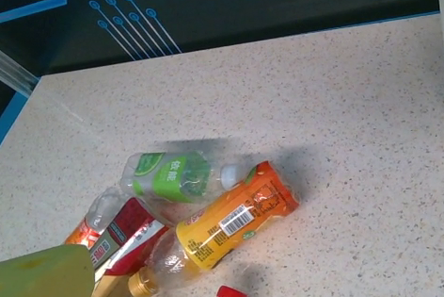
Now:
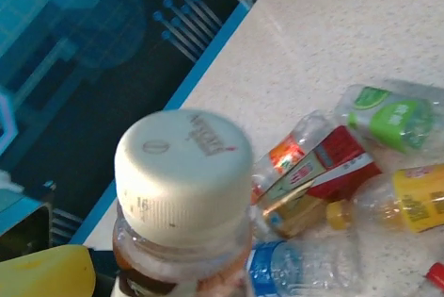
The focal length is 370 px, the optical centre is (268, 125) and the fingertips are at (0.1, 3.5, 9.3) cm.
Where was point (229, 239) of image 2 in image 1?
out of view
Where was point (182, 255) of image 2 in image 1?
out of view
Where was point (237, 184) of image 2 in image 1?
out of view
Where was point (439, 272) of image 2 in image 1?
[223, 294]
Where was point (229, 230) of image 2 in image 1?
out of view
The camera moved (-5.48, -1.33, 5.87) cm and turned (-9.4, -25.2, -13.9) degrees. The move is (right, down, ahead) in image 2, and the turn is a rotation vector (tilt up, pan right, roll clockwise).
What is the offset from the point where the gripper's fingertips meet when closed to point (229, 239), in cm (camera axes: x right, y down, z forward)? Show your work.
Match in image 1: out of view, so can't triangulate
Depth ≈ 9.3 cm
Right of the camera = (x − centre x) × depth ÷ focal length = (229 − 268) × 9.3 ÷ 370 = -1.0 cm
Down from the camera = (y − centre y) × depth ÷ focal length = (239 − 125) × 9.3 ÷ 370 = 2.9 cm
Offset = (right, down, depth) − fingertips = (-1.0, 2.9, 9.3) − (0.1, 3.5, 9.3) = (-1.1, -0.6, 0.0) cm
Is that point where the fingertips would close? yes
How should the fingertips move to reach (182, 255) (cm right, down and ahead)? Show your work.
Match in image 1: out of view, so can't triangulate
Depth ≈ 9.1 cm
Right of the camera = (x − centre x) × depth ÷ focal length = (182 − 268) × 9.1 ÷ 370 = -2.1 cm
Down from the camera = (y − centre y) × depth ÷ focal length = (255 − 125) × 9.1 ÷ 370 = 3.2 cm
Offset = (right, down, depth) − fingertips = (-2.1, 3.2, 9.1) − (0.1, 3.5, 9.3) = (-2.2, -0.3, -0.2) cm
Is that point where the fingertips would close? maybe
